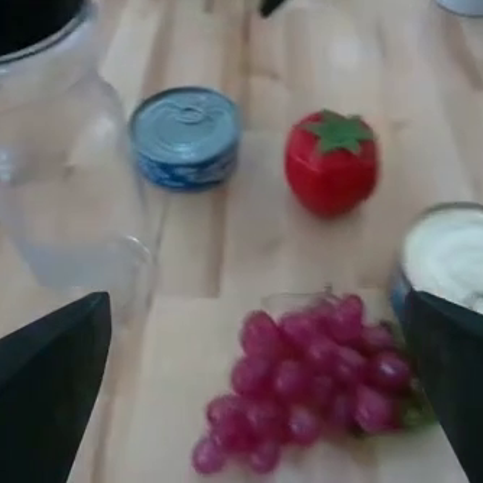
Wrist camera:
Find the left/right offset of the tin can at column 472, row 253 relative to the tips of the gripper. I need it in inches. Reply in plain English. It's 5.3 in right.
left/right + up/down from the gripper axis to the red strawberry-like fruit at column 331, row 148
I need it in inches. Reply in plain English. The move is 2.4 in right and 0.1 in up.
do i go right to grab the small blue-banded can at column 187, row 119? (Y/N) N
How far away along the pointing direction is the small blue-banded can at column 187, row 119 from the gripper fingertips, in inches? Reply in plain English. 10.2 in ahead.
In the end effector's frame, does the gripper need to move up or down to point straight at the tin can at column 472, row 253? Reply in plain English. In gripper coordinates, pointing straight at the tin can at column 472, row 253 requires the gripper to move down.
